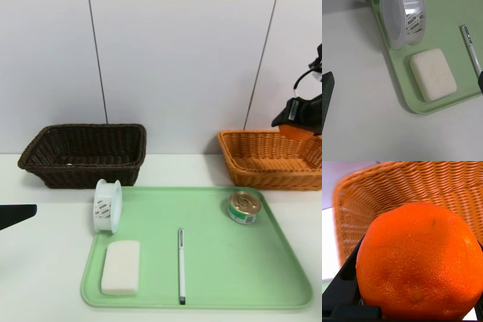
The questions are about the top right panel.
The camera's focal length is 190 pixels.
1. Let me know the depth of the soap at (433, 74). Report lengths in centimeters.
32.2 cm
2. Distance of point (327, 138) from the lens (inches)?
11.0 in
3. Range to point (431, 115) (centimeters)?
33.6 cm
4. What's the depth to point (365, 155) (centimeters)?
28.8 cm
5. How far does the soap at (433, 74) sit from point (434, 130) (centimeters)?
9.8 cm
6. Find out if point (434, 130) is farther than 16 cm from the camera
yes
